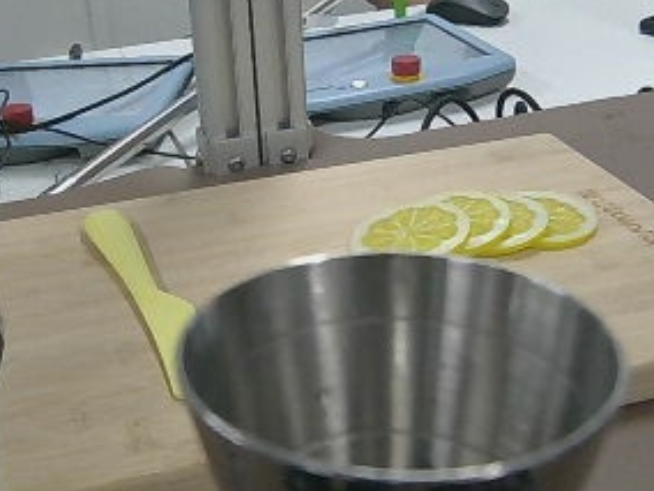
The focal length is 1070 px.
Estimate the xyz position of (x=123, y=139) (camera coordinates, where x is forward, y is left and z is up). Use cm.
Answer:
(93.4, 17.9, 9.3)

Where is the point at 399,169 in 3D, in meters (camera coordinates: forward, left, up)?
(0.602, -0.041, 0.043)

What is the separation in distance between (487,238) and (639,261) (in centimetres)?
6.9

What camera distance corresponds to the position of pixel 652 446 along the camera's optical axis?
1.328 feet

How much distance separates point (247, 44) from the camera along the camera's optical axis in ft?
1.999

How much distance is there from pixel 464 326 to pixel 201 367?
3.7 cm

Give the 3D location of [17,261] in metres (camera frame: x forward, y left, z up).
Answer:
(0.521, 0.150, -0.008)

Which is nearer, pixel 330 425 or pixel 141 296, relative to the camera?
pixel 330 425

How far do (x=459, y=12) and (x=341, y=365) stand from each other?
4.028 ft

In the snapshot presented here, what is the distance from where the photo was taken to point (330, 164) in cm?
63.7

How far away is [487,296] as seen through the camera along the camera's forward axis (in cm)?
14.3

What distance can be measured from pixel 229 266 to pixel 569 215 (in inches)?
6.69

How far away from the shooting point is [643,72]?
1.114 meters

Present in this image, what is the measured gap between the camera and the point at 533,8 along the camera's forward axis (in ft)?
4.506

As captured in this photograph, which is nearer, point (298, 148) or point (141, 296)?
point (141, 296)

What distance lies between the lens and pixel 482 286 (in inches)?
5.61

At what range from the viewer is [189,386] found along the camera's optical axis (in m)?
0.117

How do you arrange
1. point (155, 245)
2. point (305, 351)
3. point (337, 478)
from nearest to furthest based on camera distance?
point (337, 478) → point (305, 351) → point (155, 245)

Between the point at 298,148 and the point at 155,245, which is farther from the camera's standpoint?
the point at 298,148

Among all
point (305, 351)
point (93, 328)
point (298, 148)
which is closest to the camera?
point (305, 351)

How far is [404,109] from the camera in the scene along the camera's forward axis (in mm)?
1027

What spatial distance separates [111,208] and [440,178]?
18.0cm

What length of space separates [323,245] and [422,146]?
0.174m
